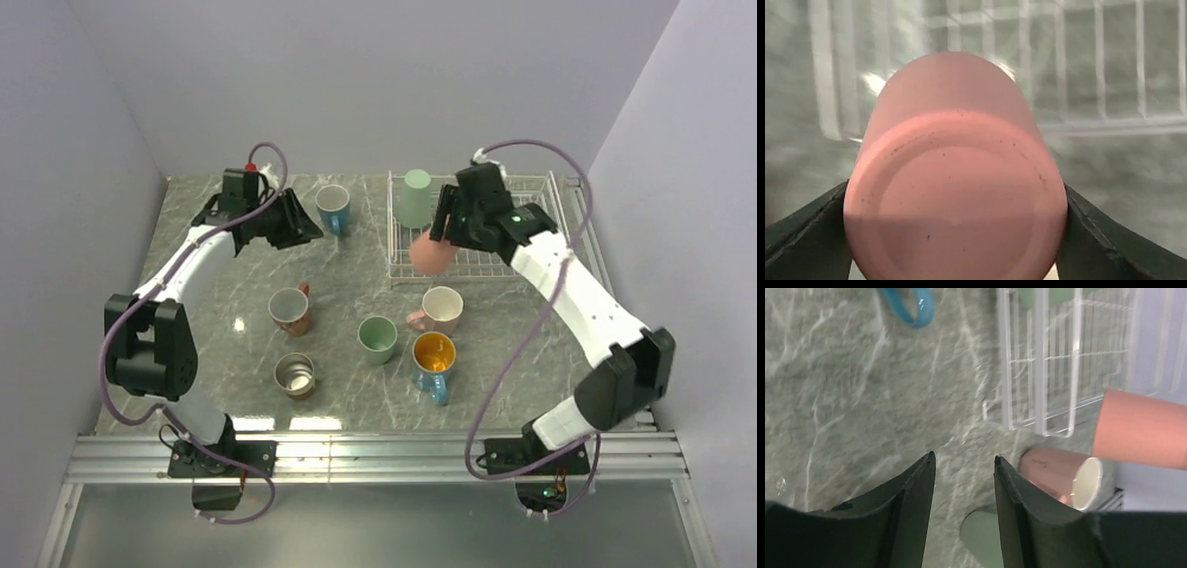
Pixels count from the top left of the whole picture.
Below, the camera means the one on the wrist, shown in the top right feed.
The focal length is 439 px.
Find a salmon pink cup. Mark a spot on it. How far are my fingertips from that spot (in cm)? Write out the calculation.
Where the fingertips would meet: at (953, 195), depth ≈ 14.9 cm
Salmon pink cup: at (956, 177), depth ≈ 11.1 cm
Ahead = object depth − fingertip depth = 11.1 − 14.9 = -3.8 cm
Right of the fingertips ≈ 0.2 cm
Down from the fingertips ≈ -0.9 cm
Distance = √(ahead² + right² + down²) = √((-3.8)² + 0.2² + (-0.9)²) = 3.9 cm
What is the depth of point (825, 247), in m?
0.114
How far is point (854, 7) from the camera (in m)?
0.404
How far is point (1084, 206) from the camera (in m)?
0.121
